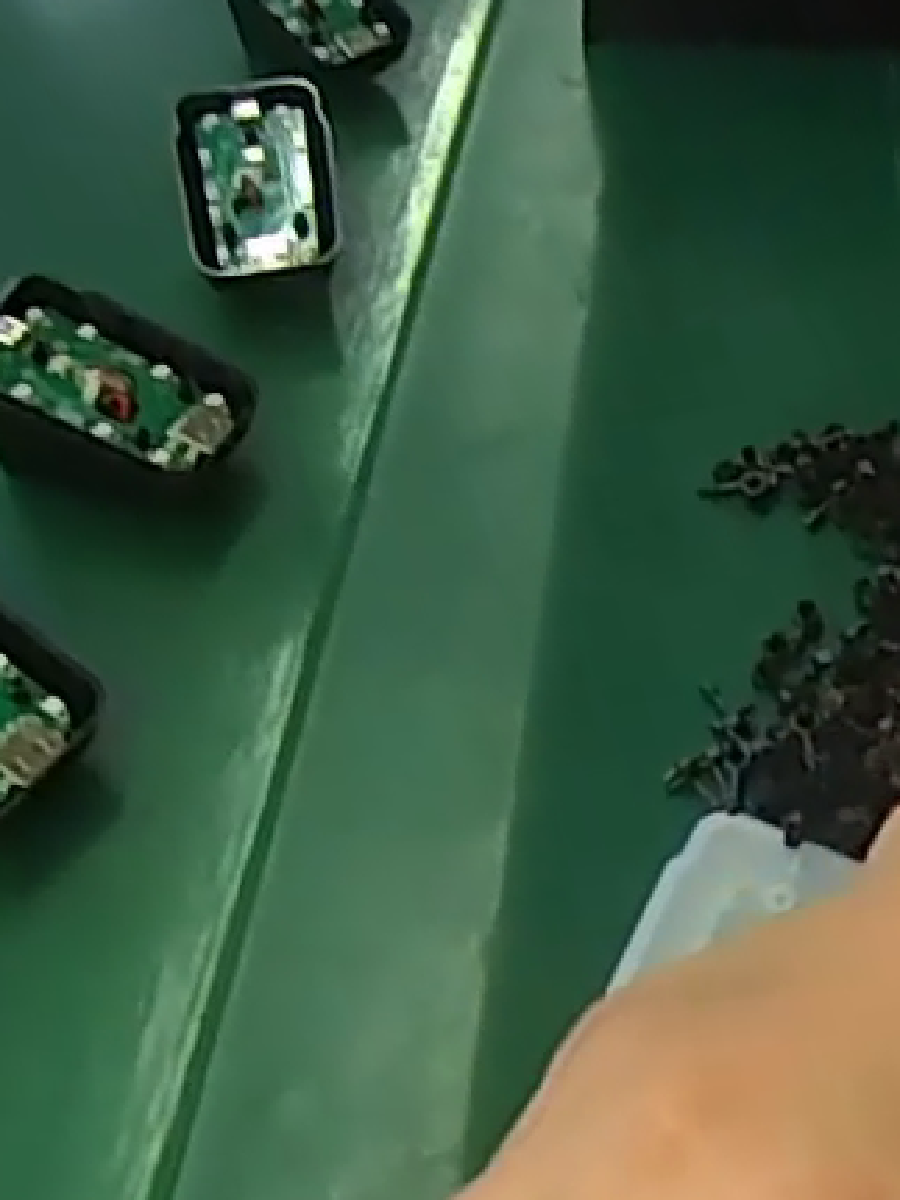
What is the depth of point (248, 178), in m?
0.46
